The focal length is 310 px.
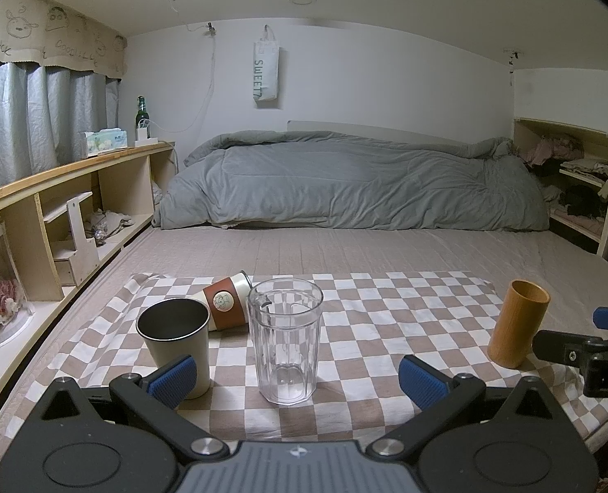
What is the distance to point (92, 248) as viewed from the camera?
0.669 m

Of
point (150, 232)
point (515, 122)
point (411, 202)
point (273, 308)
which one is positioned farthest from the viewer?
point (515, 122)

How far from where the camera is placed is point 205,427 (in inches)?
11.09

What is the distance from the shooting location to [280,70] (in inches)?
52.63

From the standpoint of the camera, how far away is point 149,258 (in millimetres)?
829

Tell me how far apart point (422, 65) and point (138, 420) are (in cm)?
182.2

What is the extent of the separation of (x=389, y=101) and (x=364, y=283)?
1.232m

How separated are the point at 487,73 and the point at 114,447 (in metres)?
2.119

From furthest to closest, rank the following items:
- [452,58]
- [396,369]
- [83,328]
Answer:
1. [452,58]
2. [83,328]
3. [396,369]

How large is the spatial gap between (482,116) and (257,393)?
1.890 meters

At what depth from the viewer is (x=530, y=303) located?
328mm

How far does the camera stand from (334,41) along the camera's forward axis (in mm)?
1305

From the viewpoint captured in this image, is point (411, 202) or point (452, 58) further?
point (452, 58)

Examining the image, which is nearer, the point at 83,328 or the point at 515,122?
the point at 83,328

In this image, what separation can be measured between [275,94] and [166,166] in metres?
0.638

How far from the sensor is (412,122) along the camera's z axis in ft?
4.890

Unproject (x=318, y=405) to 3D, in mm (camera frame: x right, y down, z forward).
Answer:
(18, 183, 323)

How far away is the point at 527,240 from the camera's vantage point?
45.40 inches

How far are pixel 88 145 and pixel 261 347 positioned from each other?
1.045 m

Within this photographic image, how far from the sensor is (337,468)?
0.049 meters

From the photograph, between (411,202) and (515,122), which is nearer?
(411,202)

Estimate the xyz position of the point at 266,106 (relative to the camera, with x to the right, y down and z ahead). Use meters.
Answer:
(-0.179, -0.696, 1.396)

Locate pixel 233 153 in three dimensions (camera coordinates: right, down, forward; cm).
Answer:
(-29.2, -40.2, 124.2)
